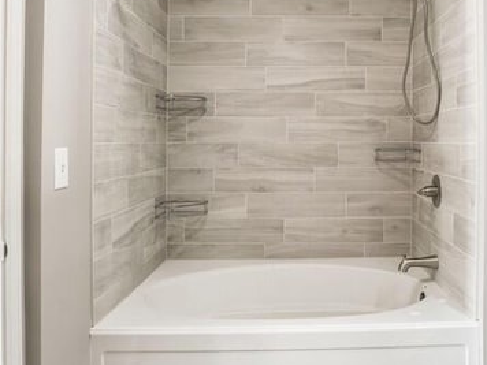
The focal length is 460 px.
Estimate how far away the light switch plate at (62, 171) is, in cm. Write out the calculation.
Opposite edges: (61, 147), (61, 189)
Real span: about 13.4 cm
Span in pixels = 189 - 147 = 42 px
Distance from the camera = focal length * real span / span in pixels = 460 * 13.4 / 42 = 146.8 cm
